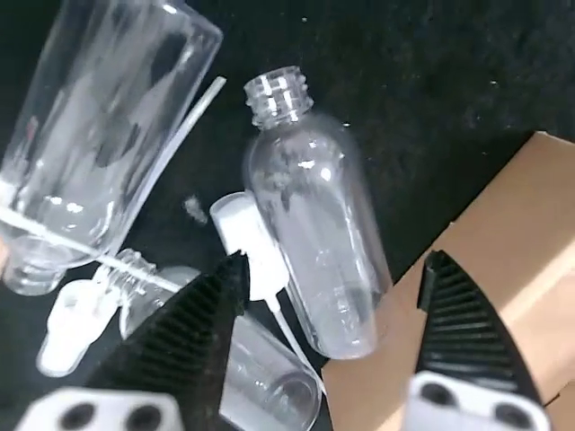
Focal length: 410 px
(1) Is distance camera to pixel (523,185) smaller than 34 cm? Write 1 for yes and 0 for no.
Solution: 1
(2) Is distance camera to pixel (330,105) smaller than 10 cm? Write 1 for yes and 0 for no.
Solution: 0
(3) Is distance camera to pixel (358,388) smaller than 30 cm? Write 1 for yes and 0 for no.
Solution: 1
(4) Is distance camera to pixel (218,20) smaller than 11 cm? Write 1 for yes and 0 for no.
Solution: 0
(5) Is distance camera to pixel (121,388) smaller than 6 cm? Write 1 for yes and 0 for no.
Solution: 0
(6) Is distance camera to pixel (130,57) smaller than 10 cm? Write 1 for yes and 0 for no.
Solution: 0
